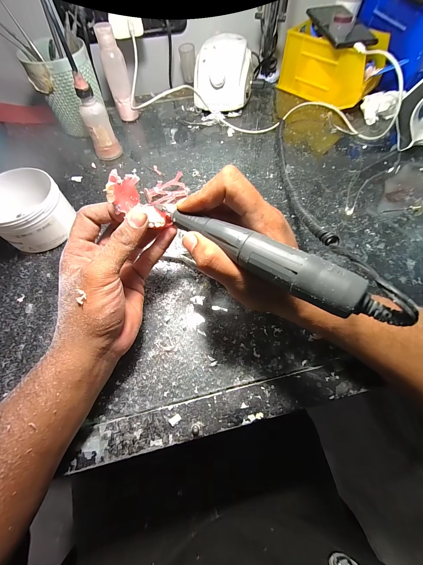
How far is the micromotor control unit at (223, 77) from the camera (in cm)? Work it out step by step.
Edges: (223, 33), (223, 112)
Actual size ≈ 15.2 cm
Size in pixels = 112 - 33 = 79 px
Focal length ≈ 230 px
Distance from the camera = focal length · actual size / size in pixels = 230 · 15.2 / 79 = 44.3 cm
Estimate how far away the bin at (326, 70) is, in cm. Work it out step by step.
Edges: (282, 59), (381, 77)
Actual size ≈ 19.6 cm
Size in pixels = √((381 - 282)² + (77 - 59)²) = 101 px
Distance from the camera = focal length · actual size / size in pixels = 230 · 19.6 / 101 = 44.6 cm
